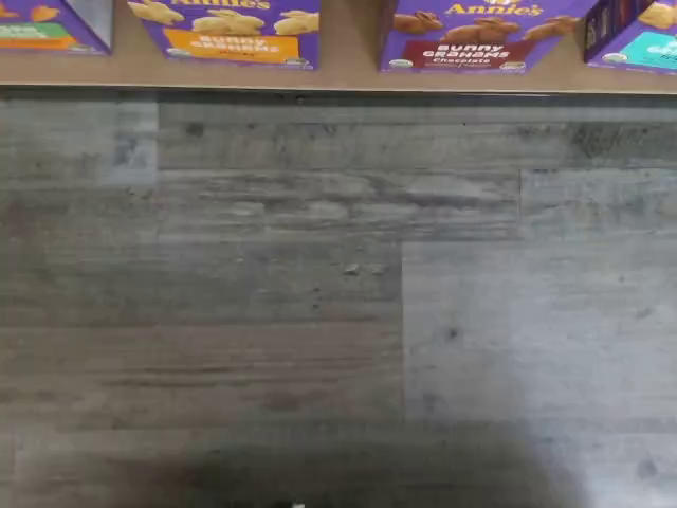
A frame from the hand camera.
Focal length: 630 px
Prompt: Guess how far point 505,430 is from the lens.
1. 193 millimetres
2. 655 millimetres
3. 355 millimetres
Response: 2

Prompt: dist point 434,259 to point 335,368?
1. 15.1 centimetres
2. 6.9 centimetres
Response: 1

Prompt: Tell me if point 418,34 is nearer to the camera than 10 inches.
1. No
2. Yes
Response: 1

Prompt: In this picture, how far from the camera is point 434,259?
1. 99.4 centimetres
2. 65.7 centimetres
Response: 2

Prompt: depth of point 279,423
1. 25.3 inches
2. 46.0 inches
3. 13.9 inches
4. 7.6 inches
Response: 1

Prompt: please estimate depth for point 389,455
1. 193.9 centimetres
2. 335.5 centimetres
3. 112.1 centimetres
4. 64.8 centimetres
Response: 4

